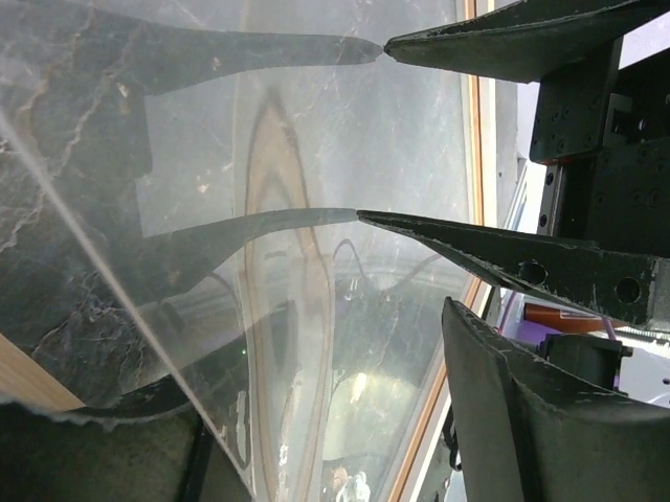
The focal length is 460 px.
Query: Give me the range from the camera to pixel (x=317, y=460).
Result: Roughly 0.220 m.
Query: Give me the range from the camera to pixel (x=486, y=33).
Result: Roughly 0.171 m.
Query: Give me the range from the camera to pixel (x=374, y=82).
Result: Roughly 0.209 m.
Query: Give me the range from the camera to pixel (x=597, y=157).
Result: Roughly 0.174 m.
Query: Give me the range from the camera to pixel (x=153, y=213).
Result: Roughly 0.120 m.
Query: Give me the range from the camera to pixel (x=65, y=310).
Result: Roughly 0.104 m.
